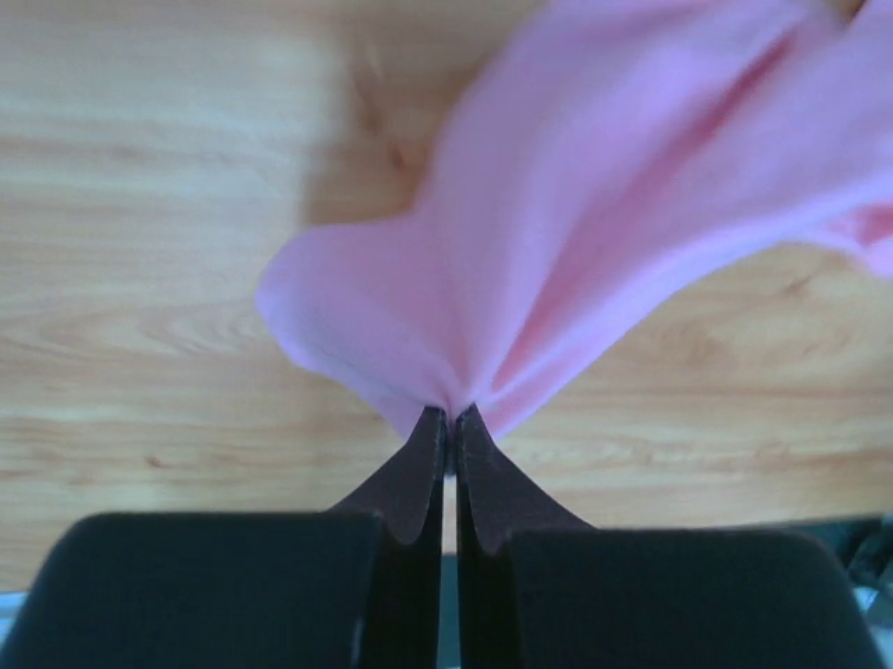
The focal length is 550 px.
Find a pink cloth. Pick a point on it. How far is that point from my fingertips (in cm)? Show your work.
Where the fingertips would meet: pixel (451, 413), depth ≈ 14.9 cm
Pink cloth: pixel (643, 142), depth ≈ 26.9 cm
Ahead = object depth − fingertip depth = 26.9 − 14.9 = 12.0 cm
Right of the fingertips ≈ 9.5 cm
Down from the fingertips ≈ -11.8 cm
Total distance = √(ahead² + right² + down²) = √(12.0² + 9.5² + (-11.8)²) = 19.3 cm
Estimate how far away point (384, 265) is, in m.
0.261
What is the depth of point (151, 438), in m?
0.289
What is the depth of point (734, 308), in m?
0.337
